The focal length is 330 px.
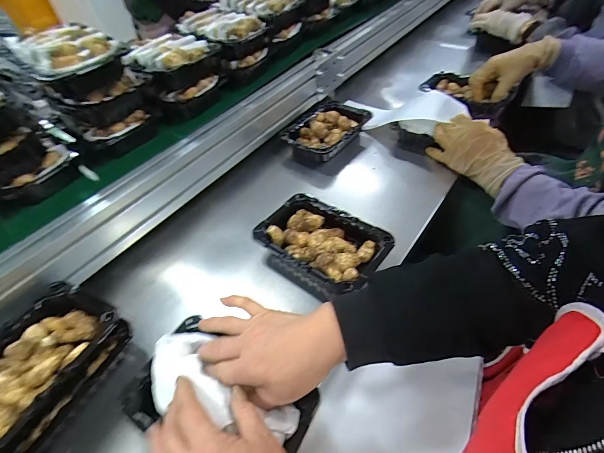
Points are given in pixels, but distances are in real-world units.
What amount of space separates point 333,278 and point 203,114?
383 millimetres

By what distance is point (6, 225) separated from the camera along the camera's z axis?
1.529 ft

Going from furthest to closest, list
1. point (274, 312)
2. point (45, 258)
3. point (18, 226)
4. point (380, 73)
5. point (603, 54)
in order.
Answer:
point (380, 73) > point (603, 54) > point (18, 226) > point (45, 258) > point (274, 312)

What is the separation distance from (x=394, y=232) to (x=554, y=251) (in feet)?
0.89

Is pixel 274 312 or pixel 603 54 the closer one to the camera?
pixel 274 312

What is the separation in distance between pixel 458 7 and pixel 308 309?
1464 mm

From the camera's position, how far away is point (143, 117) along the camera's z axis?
53.7cm

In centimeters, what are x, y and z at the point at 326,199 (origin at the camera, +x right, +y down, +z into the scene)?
(4.6, -4.9, 61.3)

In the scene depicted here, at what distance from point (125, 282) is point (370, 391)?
39.8 cm

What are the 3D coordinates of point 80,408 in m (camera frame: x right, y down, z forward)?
(-0.255, 0.210, 0.386)

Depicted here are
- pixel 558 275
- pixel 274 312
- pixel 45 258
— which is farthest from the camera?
pixel 45 258

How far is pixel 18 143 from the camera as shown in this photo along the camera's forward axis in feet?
1.38

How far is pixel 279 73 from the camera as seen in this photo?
0.70 meters

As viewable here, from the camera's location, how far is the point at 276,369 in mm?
320

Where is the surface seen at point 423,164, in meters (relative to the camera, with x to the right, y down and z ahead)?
(0.240, -0.122, 0.664)

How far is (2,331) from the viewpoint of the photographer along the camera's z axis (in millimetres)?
388

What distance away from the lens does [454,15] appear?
130.9 centimetres

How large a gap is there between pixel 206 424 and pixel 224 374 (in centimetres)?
6.3

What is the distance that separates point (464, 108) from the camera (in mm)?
692

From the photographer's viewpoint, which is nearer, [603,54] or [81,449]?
[81,449]

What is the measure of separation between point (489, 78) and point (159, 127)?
68.6 cm

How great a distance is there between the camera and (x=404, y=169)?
0.66 meters

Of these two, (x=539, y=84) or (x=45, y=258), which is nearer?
(x=45, y=258)
